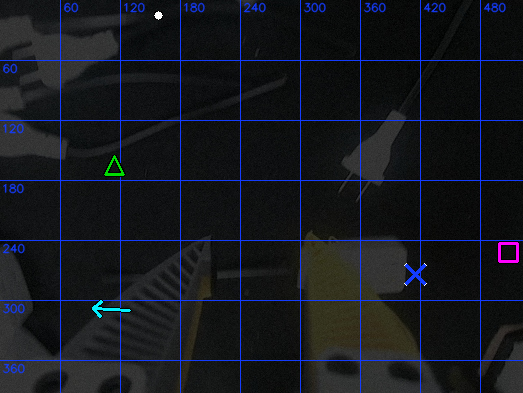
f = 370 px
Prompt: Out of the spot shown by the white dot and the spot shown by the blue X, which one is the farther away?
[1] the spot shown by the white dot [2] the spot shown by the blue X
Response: 2

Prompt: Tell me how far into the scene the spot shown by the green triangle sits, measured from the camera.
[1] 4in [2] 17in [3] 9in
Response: 3

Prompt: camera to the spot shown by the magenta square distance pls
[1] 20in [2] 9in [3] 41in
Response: 2

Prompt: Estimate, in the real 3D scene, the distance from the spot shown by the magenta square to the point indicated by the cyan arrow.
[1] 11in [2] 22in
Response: 1

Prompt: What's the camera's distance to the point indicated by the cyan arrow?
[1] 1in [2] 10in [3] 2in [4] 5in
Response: 2

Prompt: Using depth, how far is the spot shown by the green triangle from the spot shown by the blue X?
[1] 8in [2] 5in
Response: 1

